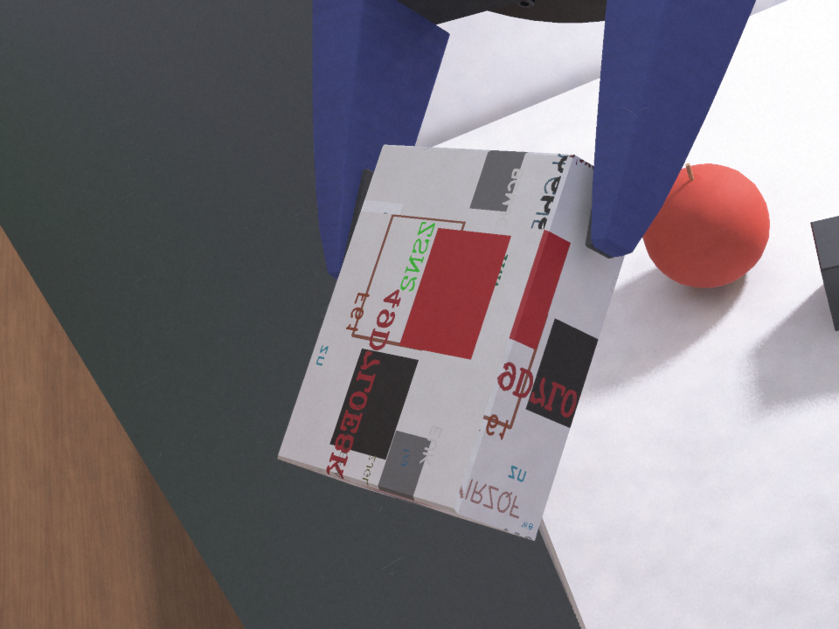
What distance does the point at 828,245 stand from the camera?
84.9 centimetres

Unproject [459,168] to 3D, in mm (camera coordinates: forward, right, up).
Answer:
(382, 9, 34)

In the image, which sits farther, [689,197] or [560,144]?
[560,144]

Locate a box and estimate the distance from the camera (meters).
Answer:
(458,334), 0.364 meters

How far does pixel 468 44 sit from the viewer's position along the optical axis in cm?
110.9

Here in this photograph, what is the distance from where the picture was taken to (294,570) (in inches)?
89.28

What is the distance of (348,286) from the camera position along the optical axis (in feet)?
1.305

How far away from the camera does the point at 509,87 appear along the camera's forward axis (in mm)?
1132

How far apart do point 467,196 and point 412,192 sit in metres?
0.020

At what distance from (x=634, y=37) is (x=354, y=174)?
9.4 cm

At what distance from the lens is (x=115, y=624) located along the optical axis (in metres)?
1.008

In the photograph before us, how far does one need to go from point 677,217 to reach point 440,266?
1.731ft

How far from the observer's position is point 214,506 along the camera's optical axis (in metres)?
2.428

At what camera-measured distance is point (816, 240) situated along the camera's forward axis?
855 mm

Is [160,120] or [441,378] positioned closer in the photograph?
[441,378]

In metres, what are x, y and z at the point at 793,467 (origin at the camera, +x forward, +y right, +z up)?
(0.798, 0.179, -0.073)

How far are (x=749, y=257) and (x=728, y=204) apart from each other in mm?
32

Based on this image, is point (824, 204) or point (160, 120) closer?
point (824, 204)
